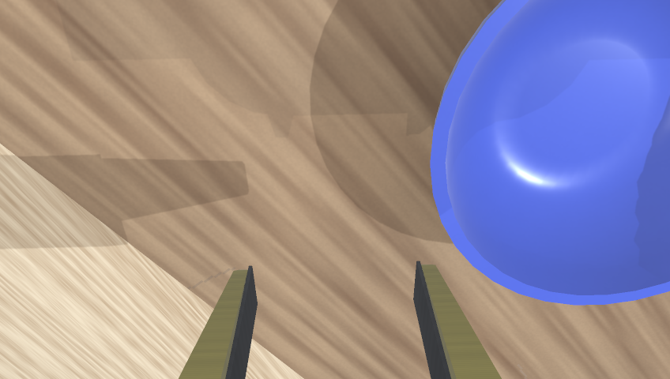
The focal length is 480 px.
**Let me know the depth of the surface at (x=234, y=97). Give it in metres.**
Maybe 0.117 m.

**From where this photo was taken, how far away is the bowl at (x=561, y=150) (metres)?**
The bowl at (x=561, y=150) sits about 0.120 m away.

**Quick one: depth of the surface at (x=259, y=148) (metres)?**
That's 0.123 m.

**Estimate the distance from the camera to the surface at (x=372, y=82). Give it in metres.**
About 0.115 m.

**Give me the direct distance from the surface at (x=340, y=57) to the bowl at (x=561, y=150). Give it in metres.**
That's roughly 0.059 m.

